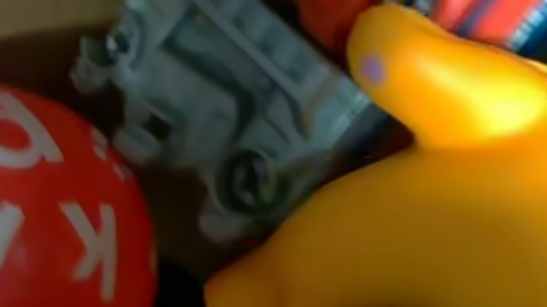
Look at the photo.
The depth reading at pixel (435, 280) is 8.0 cm.
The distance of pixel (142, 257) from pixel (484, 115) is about 6.9 cm.
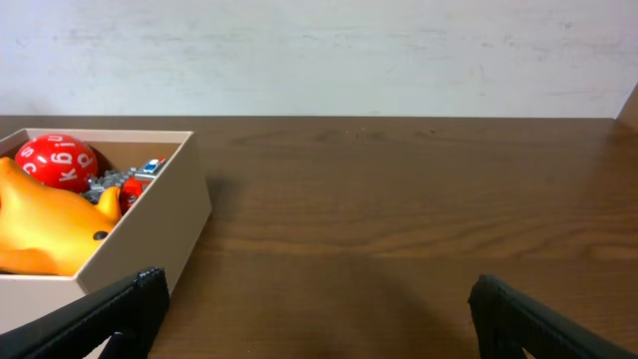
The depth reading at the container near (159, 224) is 27.0 cm.
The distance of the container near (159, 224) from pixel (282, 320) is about 13.0 cm.
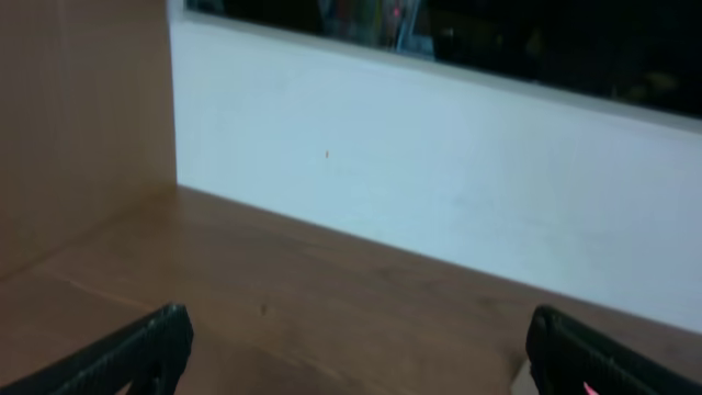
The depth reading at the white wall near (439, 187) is 69.0 cm.
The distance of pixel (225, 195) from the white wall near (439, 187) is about 48.5 cm.
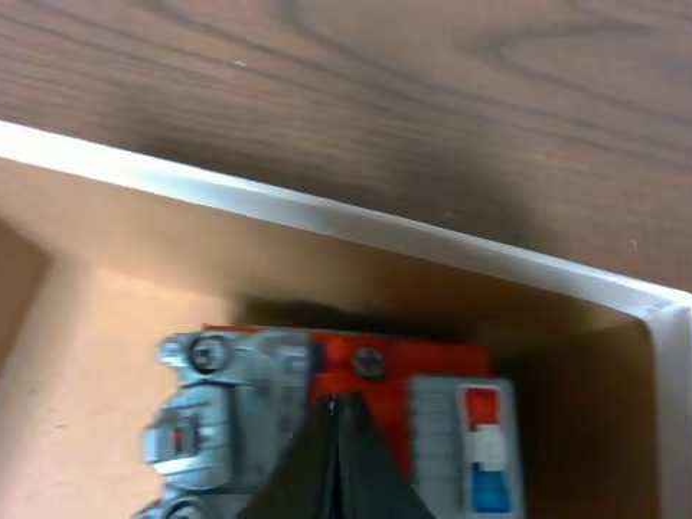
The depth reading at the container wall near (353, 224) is 9.6 cm.
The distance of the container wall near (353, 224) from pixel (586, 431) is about 7.8 cm.
